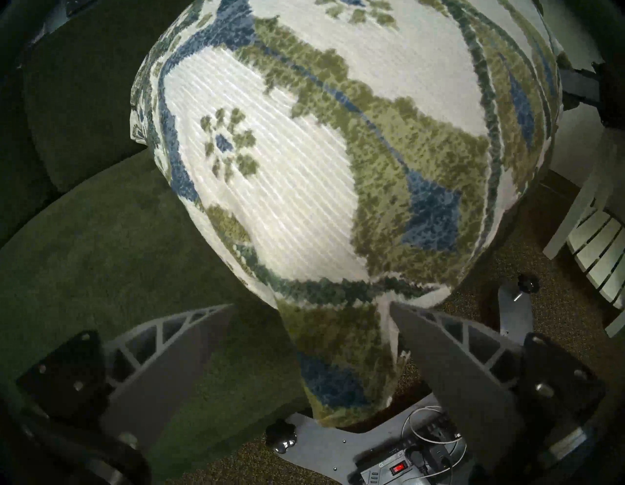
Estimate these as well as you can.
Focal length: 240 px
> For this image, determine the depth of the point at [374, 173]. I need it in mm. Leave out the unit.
85
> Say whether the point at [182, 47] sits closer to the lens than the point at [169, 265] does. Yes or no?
yes
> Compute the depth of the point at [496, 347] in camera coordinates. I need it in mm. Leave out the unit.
64
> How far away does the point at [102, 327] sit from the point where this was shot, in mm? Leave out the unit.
184
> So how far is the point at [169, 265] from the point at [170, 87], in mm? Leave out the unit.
160
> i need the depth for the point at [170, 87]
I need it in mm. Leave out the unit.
122
